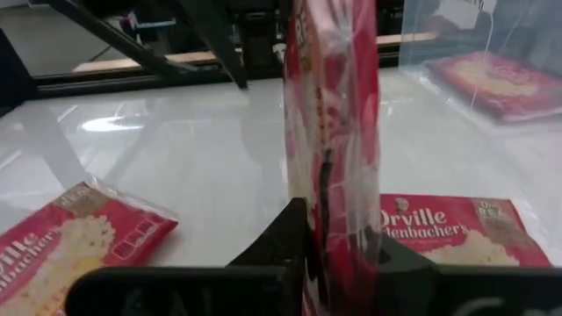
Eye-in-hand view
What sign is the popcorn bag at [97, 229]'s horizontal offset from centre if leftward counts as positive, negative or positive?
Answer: positive
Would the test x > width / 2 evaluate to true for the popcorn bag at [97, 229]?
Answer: no
